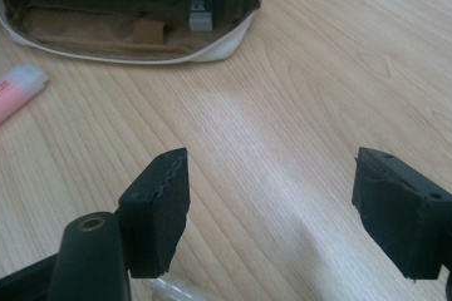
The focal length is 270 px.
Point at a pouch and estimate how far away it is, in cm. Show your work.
Location: (126, 38)
Edges: (8, 32), (245, 32)
Size in pixels = 245 - 8 = 237 px
Actual size: about 19.5 cm
Distance from the camera = focal length * actual size / size in pixels = 270 * 19.5 / 237 = 22.2 cm
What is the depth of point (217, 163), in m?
0.176
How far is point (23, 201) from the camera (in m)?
0.170
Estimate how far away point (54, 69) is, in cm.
22.1
